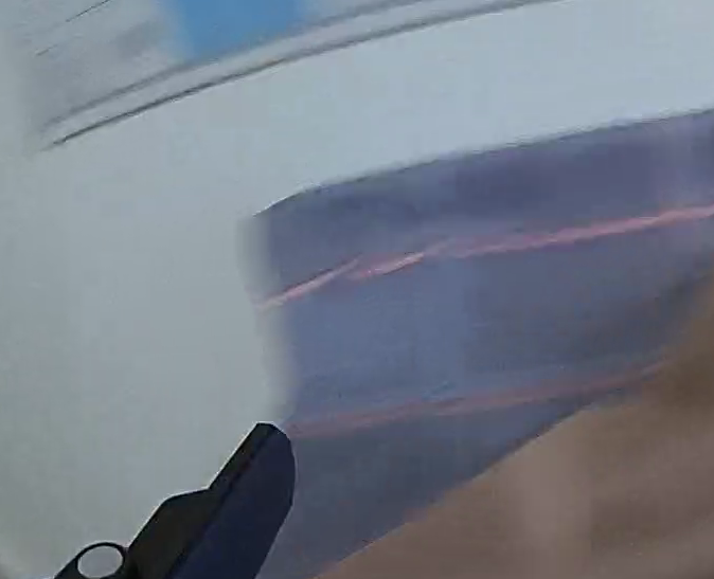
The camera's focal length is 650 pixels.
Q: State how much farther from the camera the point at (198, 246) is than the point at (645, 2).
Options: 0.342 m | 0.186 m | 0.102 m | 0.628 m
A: 0.186 m
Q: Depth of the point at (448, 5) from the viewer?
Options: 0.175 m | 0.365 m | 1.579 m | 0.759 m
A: 0.365 m
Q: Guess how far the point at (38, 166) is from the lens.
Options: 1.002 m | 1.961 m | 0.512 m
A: 0.512 m
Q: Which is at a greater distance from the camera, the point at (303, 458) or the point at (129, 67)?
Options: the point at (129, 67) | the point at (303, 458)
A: the point at (129, 67)
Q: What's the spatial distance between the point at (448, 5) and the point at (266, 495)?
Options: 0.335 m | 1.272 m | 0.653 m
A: 0.335 m
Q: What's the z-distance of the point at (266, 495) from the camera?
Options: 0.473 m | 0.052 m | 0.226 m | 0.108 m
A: 0.108 m
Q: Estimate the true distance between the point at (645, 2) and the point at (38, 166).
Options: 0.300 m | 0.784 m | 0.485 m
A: 0.485 m
